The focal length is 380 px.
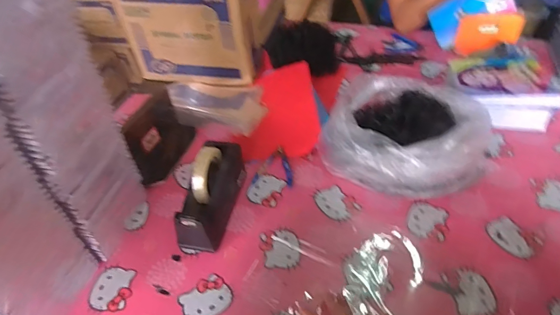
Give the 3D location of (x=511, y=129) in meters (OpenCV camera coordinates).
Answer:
(0.535, -0.064, 0.881)

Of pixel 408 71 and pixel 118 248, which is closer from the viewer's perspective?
pixel 118 248

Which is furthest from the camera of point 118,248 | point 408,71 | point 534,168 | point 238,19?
point 408,71

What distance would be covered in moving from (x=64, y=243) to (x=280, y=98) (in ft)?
1.89

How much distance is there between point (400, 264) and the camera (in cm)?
66.4

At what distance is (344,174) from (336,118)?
0.11 meters

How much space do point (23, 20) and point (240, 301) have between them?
50.8 cm

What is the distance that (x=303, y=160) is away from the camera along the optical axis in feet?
2.79

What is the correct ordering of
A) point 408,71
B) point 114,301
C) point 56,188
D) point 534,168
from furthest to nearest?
point 408,71
point 534,168
point 114,301
point 56,188

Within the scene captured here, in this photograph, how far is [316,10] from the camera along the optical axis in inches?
100.07

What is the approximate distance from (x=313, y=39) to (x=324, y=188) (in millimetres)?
592

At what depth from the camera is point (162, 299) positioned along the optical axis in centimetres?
64.5

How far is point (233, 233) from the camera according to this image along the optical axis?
72.9 centimetres

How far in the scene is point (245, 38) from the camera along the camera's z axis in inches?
38.66

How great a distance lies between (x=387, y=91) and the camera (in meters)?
0.86

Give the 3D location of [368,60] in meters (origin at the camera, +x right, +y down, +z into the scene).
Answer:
(0.263, -0.288, 1.136)

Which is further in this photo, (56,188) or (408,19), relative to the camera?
(408,19)

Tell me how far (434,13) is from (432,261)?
0.73 m

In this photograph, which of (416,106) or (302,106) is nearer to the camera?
(416,106)

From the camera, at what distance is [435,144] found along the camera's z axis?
25.99 inches

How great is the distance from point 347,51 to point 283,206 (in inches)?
24.11

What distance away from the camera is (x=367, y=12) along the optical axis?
7.712ft

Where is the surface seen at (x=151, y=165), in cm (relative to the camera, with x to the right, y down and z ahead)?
(-29.7, 1.8, 87.9)
